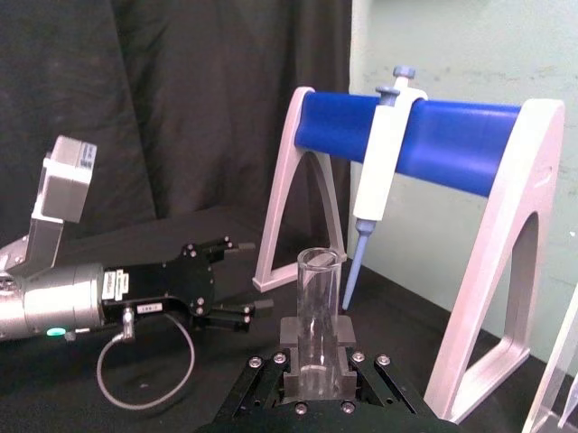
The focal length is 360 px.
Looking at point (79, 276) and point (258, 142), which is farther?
point (258, 142)

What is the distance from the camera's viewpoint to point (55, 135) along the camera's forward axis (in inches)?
23.44

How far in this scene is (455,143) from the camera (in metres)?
0.288

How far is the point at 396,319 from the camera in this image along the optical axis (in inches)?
17.67

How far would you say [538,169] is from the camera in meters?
0.247

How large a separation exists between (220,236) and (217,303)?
0.203 metres

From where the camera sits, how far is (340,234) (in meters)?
0.573

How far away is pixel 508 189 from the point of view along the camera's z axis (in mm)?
249

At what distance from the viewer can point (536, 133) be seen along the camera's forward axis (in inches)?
9.31

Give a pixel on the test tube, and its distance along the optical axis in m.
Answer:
(318, 301), 0.139 m

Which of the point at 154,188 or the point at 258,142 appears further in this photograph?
the point at 258,142

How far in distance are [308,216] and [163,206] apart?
0.393m

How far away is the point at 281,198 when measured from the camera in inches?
18.67

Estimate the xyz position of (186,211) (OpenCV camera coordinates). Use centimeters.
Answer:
(-22.3, -1.2, 78.0)

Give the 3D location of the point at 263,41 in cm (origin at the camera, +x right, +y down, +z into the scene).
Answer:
(-5.3, -37.1, 74.4)

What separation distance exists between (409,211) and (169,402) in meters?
0.674

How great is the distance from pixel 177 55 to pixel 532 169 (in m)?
0.634

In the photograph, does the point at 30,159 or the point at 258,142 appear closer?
the point at 30,159
